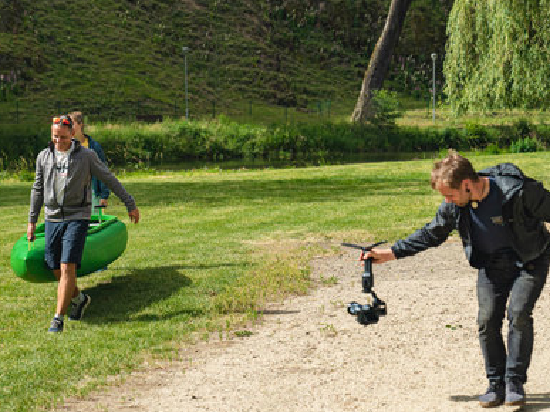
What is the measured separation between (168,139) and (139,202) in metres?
23.8

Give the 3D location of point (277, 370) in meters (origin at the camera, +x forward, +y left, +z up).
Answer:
(6.83, -0.02, -1.35)

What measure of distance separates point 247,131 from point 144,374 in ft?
124

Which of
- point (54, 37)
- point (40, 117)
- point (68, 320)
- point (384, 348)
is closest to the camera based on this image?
point (384, 348)

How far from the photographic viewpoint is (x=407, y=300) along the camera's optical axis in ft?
29.8

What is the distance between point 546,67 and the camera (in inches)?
986

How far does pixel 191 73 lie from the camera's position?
66626 millimetres

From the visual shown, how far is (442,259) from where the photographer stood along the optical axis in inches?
451

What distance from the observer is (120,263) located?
11656 mm

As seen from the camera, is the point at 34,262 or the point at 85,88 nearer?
the point at 34,262

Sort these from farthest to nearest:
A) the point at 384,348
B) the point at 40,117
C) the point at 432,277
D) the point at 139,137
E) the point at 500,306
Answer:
the point at 40,117
the point at 139,137
the point at 432,277
the point at 384,348
the point at 500,306

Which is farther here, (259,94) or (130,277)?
(259,94)

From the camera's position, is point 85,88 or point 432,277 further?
point 85,88

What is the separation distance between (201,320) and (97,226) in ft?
7.61

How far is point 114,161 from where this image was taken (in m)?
40.1

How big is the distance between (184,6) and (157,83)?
600 inches

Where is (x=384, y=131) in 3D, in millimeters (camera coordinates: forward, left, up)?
(46069, -6023, 4102)

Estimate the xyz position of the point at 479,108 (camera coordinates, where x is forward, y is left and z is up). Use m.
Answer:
(27.29, -6.66, 3.16)

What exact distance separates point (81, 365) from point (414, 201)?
37.1ft

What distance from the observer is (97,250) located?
9.81 metres

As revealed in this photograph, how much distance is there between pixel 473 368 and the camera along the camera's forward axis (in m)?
6.61

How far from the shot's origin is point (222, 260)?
11622 millimetres

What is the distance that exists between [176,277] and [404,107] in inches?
2297
